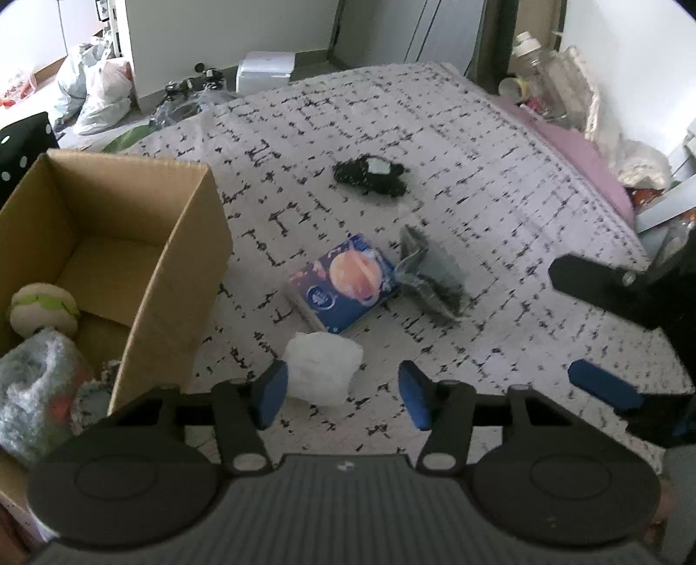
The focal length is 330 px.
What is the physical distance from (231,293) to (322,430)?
11.5cm

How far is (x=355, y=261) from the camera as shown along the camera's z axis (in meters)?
0.227

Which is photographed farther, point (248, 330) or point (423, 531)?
point (248, 330)

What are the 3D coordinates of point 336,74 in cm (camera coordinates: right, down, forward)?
(-1.1, -29.6, 37.4)

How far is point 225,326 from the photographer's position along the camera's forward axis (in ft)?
0.700

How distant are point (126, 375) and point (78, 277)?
160 mm

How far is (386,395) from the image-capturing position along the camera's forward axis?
0.203 m

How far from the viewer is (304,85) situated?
347 mm

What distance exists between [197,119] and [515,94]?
629 mm

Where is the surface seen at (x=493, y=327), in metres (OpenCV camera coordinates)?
(0.120, 0.030, 0.239)

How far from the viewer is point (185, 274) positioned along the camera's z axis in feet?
0.493

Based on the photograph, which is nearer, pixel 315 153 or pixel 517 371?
pixel 517 371

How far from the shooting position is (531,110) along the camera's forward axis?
528 millimetres

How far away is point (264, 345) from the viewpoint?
21.2 centimetres

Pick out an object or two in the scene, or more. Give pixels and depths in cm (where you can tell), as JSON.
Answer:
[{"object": "patterned bedspread", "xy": [479, 144], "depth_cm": 35.5}, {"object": "white box", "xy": [266, 70], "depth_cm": 93.3}, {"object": "cardboard box", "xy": [174, 244], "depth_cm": 13.3}, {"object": "bagged plush", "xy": [35, 387]}, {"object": "blue packet", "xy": [344, 283], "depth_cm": 21.7}, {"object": "pink pillow", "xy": [579, 152], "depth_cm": 43.1}]

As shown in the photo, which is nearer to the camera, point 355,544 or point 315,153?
point 355,544

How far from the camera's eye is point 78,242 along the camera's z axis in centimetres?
20.6

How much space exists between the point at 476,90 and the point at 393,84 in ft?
0.566
